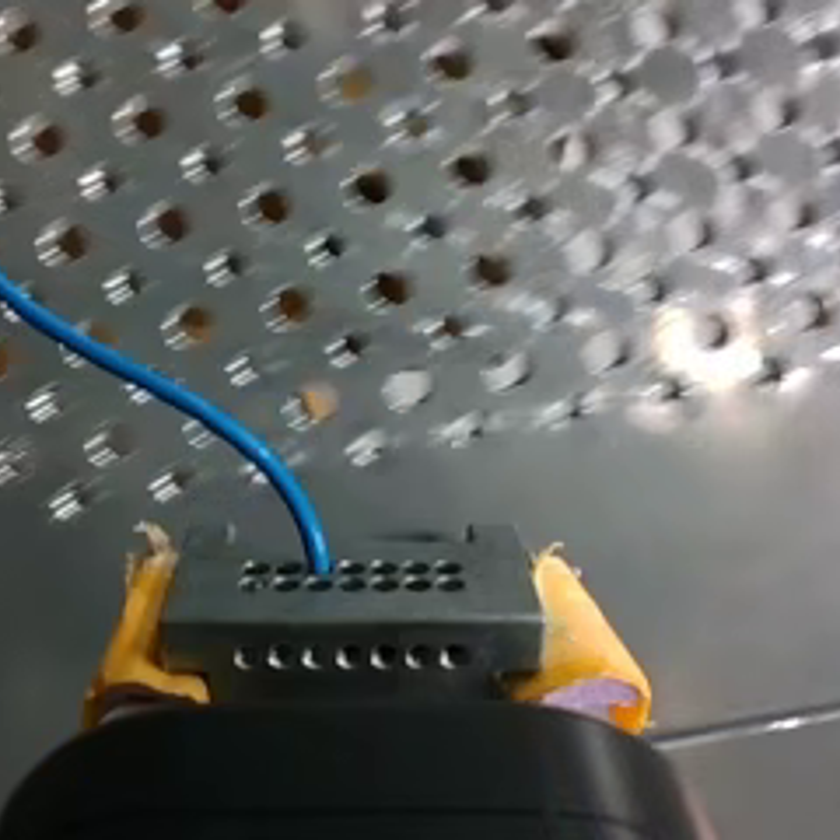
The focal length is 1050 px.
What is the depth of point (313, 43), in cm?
20.0
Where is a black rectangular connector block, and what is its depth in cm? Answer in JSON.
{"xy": [414, 624], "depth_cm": 10.9}
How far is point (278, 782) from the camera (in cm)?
7.5
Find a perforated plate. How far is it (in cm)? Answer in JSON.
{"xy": [603, 264], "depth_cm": 20.5}
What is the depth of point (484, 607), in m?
0.110
